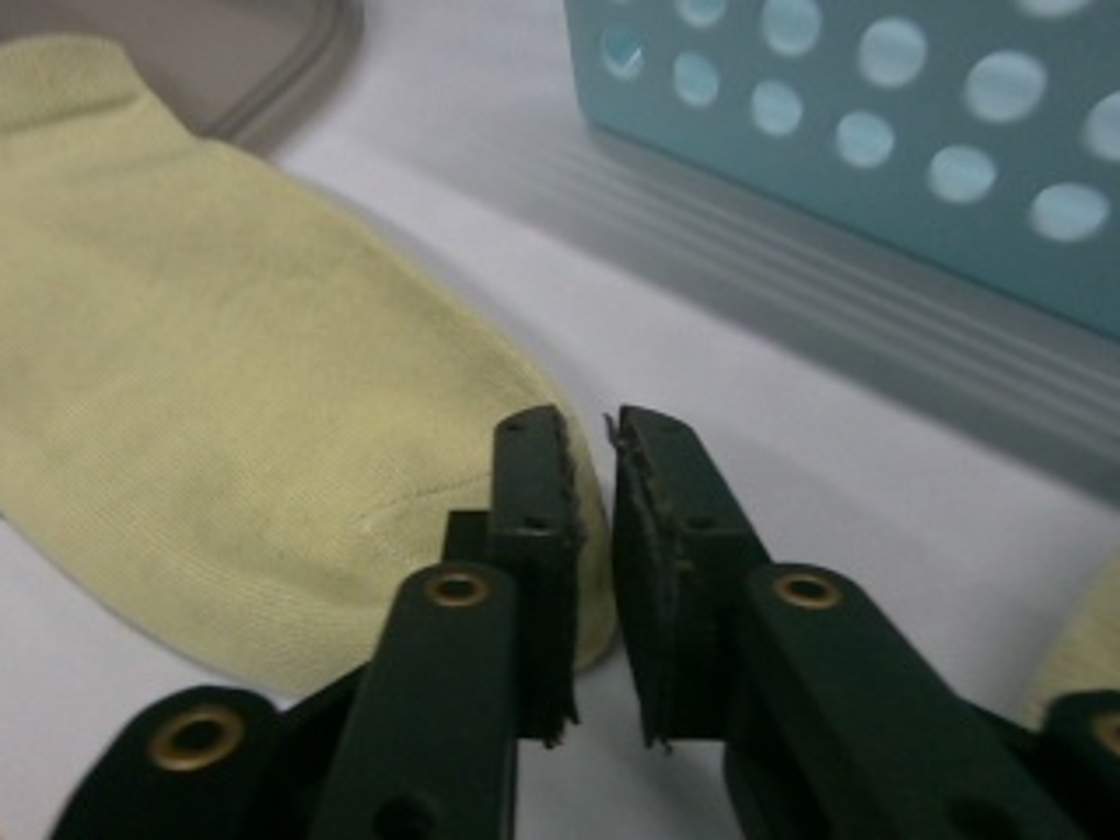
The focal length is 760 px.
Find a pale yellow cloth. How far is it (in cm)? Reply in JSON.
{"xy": [155, 344], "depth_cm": 13.5}
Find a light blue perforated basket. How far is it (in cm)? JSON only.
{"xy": [1027, 134], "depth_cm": 10.0}
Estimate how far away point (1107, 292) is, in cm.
11.1
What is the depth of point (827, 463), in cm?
11.7
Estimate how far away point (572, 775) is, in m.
0.100
